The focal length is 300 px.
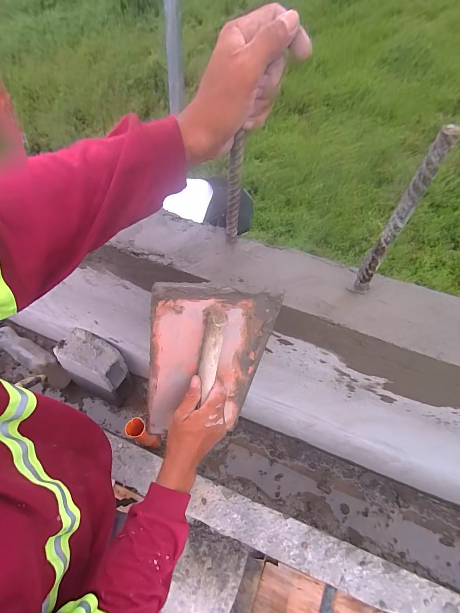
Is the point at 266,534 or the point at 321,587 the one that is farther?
the point at 321,587

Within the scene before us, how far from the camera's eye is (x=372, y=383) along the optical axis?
1.689ft

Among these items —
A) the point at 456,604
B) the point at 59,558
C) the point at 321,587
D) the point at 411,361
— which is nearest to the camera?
the point at 59,558

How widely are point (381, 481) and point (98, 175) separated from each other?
109.9 cm

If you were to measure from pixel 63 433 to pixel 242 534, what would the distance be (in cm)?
46.6

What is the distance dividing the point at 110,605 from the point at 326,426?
63.1cm

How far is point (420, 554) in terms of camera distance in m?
0.805

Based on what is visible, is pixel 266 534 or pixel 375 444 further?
pixel 375 444

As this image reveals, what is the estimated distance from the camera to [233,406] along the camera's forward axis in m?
0.524

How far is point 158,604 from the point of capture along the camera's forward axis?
0.299 metres

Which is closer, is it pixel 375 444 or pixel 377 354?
pixel 377 354

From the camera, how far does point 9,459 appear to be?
0.293 metres

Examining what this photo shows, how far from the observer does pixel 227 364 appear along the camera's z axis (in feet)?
1.487

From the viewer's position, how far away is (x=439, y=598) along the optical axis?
55.2cm

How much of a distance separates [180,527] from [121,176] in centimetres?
43.0

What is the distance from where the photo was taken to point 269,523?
0.620 m

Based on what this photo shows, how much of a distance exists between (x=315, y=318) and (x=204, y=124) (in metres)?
0.268

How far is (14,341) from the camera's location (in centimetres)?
106.9

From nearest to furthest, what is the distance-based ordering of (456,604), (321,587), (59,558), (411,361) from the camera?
(59,558) → (411,361) → (456,604) → (321,587)

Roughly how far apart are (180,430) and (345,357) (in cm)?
28.4

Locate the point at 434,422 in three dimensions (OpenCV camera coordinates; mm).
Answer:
(363, 215, 536)

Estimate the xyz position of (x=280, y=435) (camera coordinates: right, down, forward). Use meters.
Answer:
(0.170, 0.451, 0.979)

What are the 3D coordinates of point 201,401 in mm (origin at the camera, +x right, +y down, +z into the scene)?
(-41, 142, 414)
